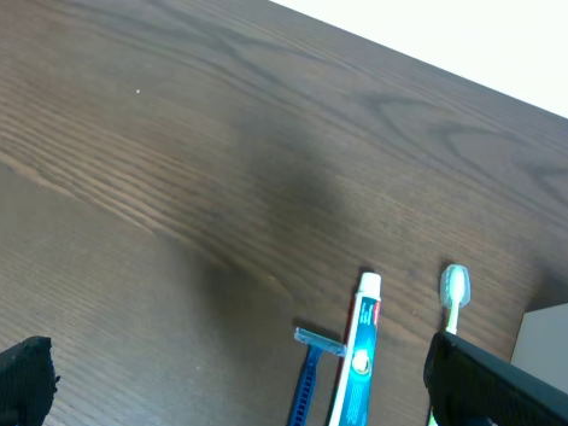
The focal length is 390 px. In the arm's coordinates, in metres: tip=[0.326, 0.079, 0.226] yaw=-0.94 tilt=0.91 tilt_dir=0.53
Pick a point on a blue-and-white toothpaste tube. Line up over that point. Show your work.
Blue-and-white toothpaste tube: pixel (362, 333)
Spot straight below the gripper: (192, 389)
Gap right in the picture: about 0.136 m
Gap up in the picture: about 0.043 m
Picture right, in the arm's axes = (cos(yaw), sin(yaw)) = (cos(-0.94), sin(-0.94)) = (0.590, -0.808)
Picture up, in the arm's axes = (-sin(yaw), cos(yaw)) = (0.808, 0.590)
Move = gap right * picture right + gap up * picture up = 0.136 * (0.590, -0.808) + 0.043 * (0.808, 0.590) = (0.115, -0.085) m
Goal = tip + move = (0.326, 0.079) + (0.115, -0.085) = (0.441, -0.006) m
Distance to move = sqrt(0.115^2 + (-0.085)^2) = 0.143 m
Already lined up (within 0.02 m)? 0.143 >= 0.02, so no
